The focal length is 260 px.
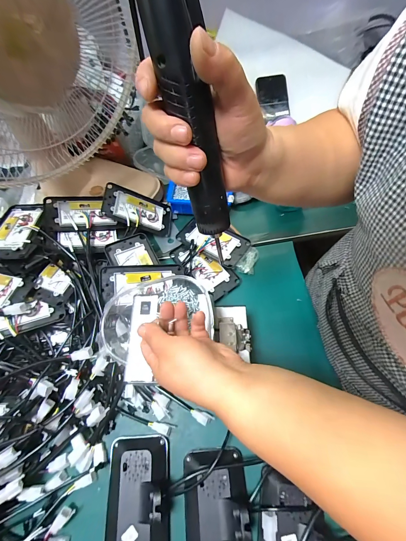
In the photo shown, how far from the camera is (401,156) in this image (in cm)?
19.8

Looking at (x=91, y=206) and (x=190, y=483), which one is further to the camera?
(x=91, y=206)

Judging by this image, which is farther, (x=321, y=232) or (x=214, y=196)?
(x=321, y=232)

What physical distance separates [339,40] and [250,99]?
0.749 m

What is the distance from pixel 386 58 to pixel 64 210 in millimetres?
534

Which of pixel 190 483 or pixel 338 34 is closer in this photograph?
pixel 190 483

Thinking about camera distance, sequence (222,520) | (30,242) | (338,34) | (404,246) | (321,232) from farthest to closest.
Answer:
(338,34) > (321,232) > (30,242) > (222,520) > (404,246)

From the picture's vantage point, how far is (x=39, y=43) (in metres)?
0.295

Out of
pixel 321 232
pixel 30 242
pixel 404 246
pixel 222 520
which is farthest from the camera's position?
pixel 321 232

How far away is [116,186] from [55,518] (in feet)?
1.933

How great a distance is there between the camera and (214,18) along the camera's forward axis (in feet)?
2.466

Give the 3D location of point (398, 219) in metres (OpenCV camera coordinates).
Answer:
(0.155, -0.041, 0.203)

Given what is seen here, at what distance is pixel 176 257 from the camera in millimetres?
581

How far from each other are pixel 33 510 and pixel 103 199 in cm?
54.4

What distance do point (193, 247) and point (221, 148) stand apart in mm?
351

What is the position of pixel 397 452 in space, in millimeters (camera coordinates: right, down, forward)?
(138, 130, 183)

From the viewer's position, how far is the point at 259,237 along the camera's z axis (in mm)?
589

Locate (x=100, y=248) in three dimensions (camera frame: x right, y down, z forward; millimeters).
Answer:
(-208, -44, 522)

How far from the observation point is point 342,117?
28.8 centimetres

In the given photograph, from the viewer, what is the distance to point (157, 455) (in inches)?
16.22

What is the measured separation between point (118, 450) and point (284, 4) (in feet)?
3.664

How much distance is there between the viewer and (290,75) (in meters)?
0.672

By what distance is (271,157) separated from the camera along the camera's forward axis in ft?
0.760
